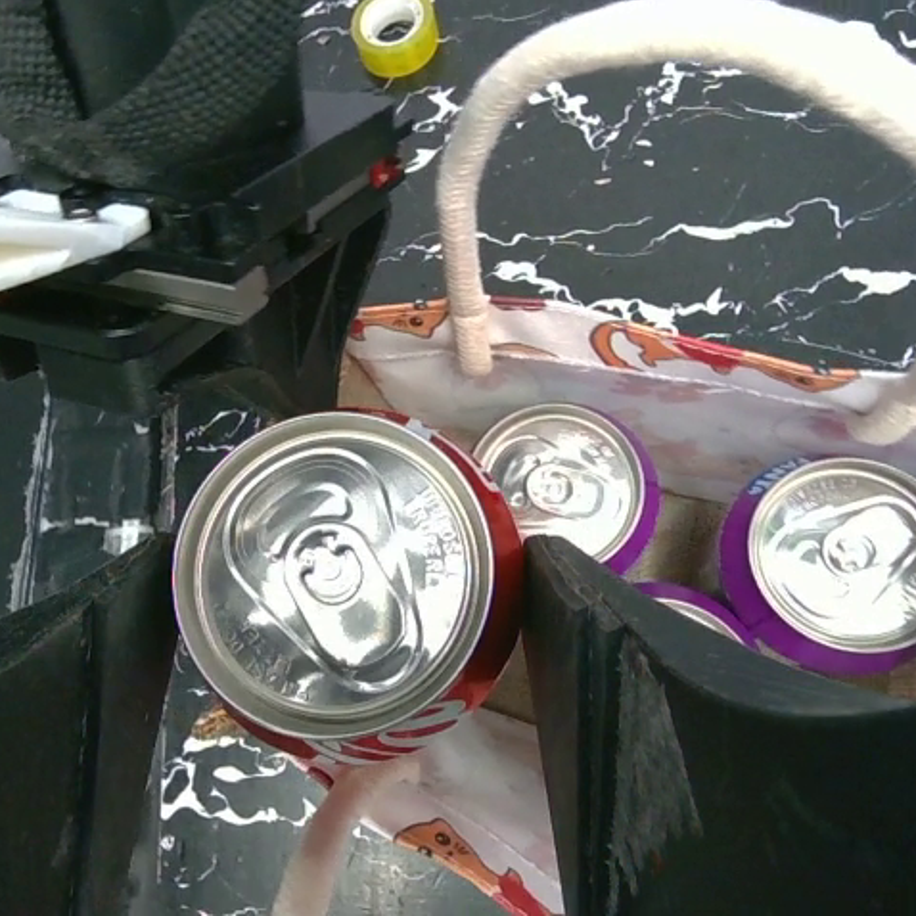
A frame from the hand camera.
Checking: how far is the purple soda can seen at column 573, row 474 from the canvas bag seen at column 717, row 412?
approximately 4.5 cm
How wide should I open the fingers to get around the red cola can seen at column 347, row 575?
approximately 5.8 cm
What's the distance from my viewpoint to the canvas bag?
approximately 22.2 cm
